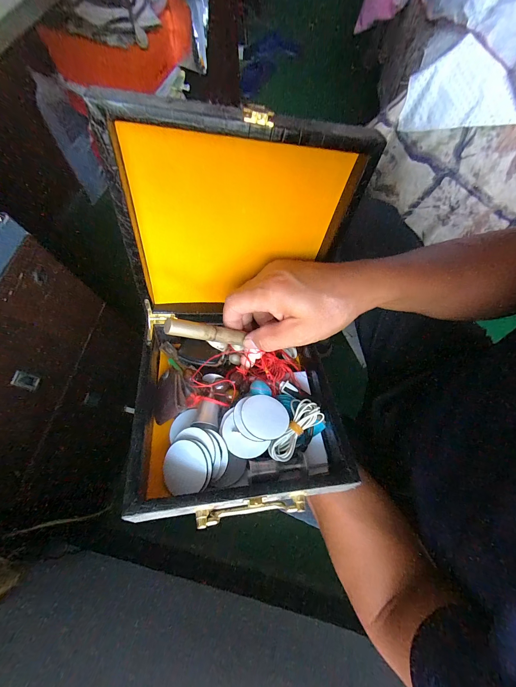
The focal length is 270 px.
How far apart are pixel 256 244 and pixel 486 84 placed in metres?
0.49

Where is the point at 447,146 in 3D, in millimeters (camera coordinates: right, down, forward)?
(333, -346, 469)

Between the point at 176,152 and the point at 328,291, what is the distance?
0.16m

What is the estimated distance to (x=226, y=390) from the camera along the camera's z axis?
0.29 m

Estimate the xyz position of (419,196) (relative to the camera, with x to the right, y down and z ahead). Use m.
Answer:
(0.318, -0.290, 0.525)

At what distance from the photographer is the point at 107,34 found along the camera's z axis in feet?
2.60

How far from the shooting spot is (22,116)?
40.2 cm

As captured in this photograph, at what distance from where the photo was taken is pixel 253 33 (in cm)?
103.6

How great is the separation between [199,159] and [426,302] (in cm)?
25.1

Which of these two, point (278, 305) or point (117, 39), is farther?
point (117, 39)

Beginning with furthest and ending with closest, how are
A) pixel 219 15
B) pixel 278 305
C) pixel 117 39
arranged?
pixel 219 15, pixel 117 39, pixel 278 305

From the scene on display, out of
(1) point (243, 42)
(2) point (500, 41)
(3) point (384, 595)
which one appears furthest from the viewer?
(1) point (243, 42)

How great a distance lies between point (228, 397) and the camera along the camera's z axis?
0.29 meters

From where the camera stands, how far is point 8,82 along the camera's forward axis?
37.1 cm

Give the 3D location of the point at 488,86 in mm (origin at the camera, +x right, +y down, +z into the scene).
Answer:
(355, -398, 412)

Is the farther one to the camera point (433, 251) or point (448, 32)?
point (448, 32)

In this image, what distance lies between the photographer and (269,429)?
0.852 feet

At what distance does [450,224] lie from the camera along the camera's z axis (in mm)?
559

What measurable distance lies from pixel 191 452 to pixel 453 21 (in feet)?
2.44

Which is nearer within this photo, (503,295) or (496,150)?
(503,295)

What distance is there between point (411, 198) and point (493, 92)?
16.5cm

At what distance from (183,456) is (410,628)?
24.9 centimetres

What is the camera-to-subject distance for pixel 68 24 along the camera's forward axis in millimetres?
772
